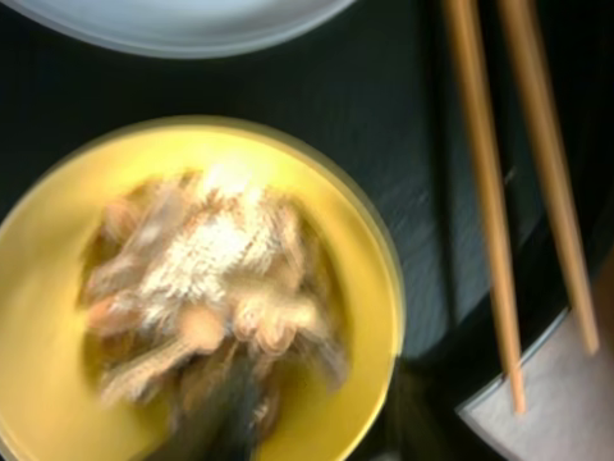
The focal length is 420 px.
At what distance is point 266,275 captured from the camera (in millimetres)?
151

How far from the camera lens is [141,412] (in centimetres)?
15.1

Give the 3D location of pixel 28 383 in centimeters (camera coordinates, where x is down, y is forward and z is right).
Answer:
(4.8, 13.2, -8.6)

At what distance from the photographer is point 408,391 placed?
74 mm

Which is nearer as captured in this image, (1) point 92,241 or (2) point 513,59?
(1) point 92,241

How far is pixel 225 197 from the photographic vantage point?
0.483 feet

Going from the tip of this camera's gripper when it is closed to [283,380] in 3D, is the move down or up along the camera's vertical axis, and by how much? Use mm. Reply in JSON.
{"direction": "down", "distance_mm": 21}

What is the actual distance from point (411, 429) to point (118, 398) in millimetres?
119

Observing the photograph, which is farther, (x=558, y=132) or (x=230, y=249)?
(x=558, y=132)

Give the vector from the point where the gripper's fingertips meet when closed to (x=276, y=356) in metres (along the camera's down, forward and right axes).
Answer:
(0.012, 0.056, -0.015)

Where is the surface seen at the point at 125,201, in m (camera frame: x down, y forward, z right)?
(-0.010, 0.143, -0.061)

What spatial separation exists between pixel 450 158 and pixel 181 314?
0.12m

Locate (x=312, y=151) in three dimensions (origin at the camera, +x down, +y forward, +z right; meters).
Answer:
(-0.031, 0.165, 0.003)

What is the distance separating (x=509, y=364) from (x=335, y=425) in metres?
0.08

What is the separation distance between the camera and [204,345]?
0.14 m

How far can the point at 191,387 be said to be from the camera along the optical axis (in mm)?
150

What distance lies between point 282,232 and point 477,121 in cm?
9.6

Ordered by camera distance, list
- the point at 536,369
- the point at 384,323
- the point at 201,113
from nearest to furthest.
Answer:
the point at 384,323 < the point at 201,113 < the point at 536,369

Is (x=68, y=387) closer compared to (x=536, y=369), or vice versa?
(x=68, y=387)

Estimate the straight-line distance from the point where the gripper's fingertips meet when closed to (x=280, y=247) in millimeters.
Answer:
64

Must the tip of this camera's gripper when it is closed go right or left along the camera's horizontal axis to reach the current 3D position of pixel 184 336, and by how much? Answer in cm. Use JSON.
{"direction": "left", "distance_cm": 4.6}

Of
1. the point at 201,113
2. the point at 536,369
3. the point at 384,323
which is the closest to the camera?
the point at 384,323

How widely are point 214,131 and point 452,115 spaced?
102 millimetres

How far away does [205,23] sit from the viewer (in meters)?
0.15

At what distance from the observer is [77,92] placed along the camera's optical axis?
0.497ft

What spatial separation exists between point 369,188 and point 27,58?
132mm

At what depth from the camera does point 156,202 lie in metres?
0.14
